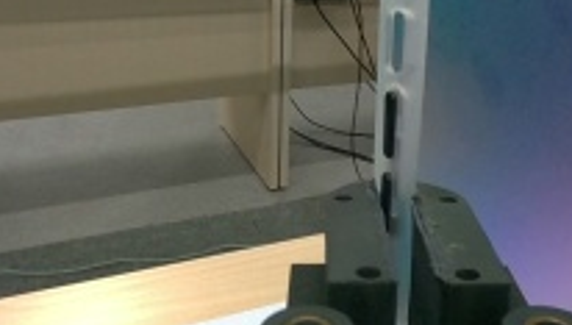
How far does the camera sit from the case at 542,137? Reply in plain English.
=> 0.4 ft, roughly.
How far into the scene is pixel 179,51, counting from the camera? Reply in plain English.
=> I'd say 5.4 ft.
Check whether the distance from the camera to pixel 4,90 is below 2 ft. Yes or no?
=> No
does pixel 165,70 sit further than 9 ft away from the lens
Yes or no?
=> No
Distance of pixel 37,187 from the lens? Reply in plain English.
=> I'd estimate 6.3 ft.
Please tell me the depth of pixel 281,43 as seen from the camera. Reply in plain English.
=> About 5.6 ft from the camera.
